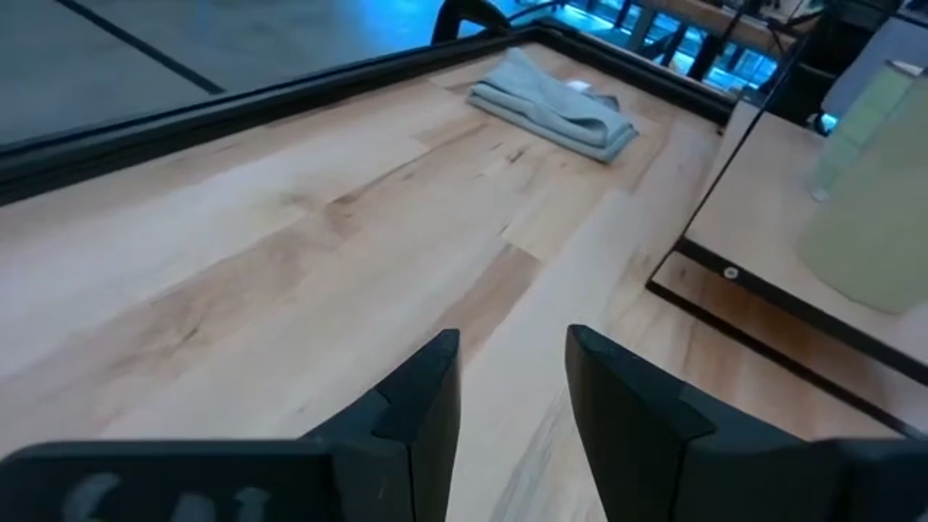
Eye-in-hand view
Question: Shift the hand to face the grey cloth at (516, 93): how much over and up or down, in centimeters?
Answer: right: 3.7 centimeters / up: 5.8 centimeters

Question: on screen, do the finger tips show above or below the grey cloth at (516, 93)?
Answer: below

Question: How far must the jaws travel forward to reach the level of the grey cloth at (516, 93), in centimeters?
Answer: 40.6 centimeters

